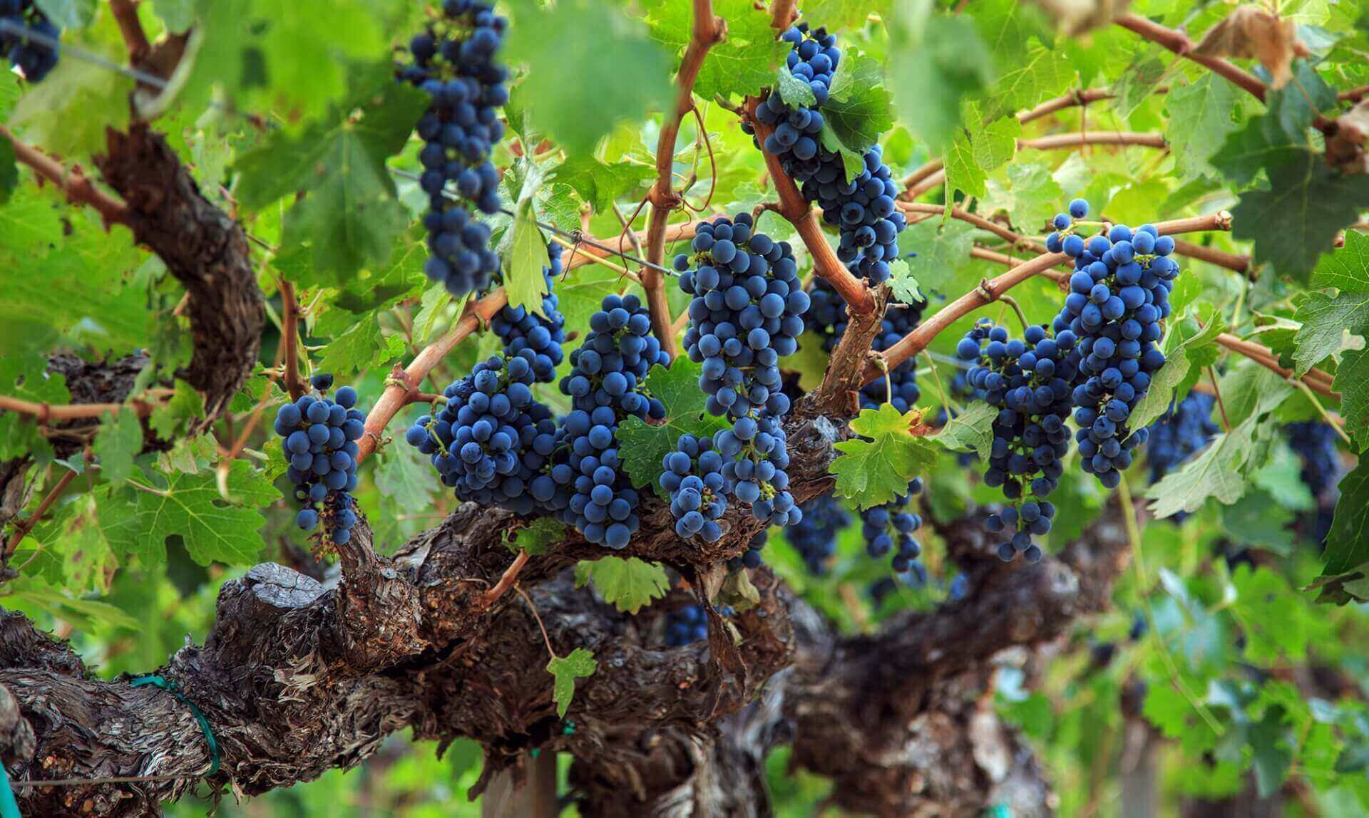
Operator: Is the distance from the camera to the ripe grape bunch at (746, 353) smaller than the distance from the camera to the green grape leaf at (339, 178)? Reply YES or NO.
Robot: NO
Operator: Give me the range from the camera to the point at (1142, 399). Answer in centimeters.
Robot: Around 96.1 cm
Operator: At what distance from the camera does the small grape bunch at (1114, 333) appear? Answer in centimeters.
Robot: Around 96.2 cm
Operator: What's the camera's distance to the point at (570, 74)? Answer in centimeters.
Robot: Around 71.3 cm
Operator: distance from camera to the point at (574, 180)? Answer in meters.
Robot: Around 0.982 m
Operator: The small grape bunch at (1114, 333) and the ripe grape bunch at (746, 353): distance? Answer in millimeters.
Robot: Around 232 mm
